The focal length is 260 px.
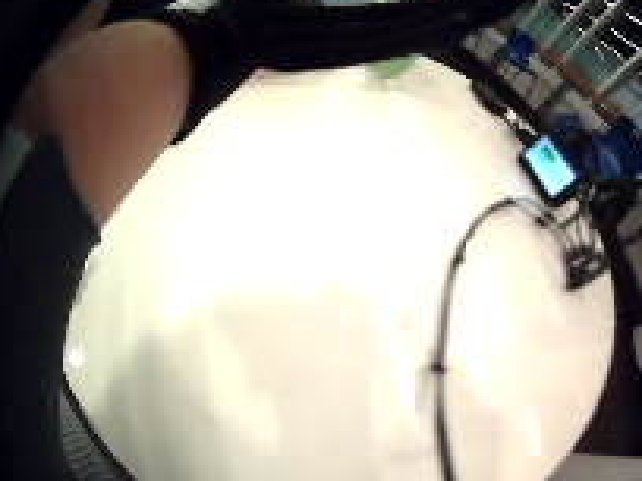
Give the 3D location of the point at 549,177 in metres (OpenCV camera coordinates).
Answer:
(0.402, -0.139, 0.336)

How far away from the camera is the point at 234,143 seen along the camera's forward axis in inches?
11.40

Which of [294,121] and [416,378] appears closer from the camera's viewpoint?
[416,378]

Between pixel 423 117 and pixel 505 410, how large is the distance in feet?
1.463

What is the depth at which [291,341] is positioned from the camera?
0.188m

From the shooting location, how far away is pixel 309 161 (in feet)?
0.948

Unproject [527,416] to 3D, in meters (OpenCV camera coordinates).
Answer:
(0.212, 0.184, 0.164)

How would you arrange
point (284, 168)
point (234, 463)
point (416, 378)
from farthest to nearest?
point (284, 168) → point (416, 378) → point (234, 463)

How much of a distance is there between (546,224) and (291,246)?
395mm

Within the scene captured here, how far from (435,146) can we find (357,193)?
0.593 feet

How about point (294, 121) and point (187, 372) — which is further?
point (294, 121)

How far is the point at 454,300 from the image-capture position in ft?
0.744

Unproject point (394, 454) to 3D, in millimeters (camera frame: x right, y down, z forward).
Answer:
(50, 165, 145)

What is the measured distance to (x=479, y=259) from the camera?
25.9cm

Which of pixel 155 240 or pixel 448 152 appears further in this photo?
pixel 448 152

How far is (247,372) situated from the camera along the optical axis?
170mm

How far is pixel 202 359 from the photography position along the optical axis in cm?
17.0

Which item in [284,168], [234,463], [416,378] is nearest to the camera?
[234,463]

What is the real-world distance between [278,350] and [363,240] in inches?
5.03

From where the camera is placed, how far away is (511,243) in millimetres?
284

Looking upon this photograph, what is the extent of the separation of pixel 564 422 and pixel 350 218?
14.58 inches

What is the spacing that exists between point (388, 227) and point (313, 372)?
0.158m

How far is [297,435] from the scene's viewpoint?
5.86 inches
